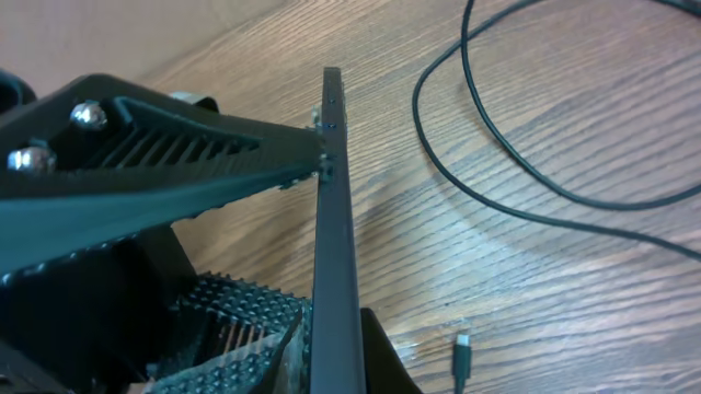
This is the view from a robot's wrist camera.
Along the camera's viewing axis, the charger near (417, 109) is 31.7 centimetres out.
Along the camera's viewing axis, pixel (520, 257) is 25.3 centimetres out.
Along the camera's viewing axis, pixel (23, 210) is 6.7 centimetres out.
Along the camera's viewing axis, pixel (440, 343) is 25.1 centimetres out.
Along the camera's viewing axis, pixel (33, 57) is 39.7 centimetres out.
Along the camera's viewing axis, pixel (58, 311) is 9.8 centimetres out.
When pixel (88, 89) and pixel (516, 183) are compared by camera distance, the farther is pixel (516, 183).
As the crow flies, pixel (23, 210) to the charger near (417, 109) is 29.0 centimetres.
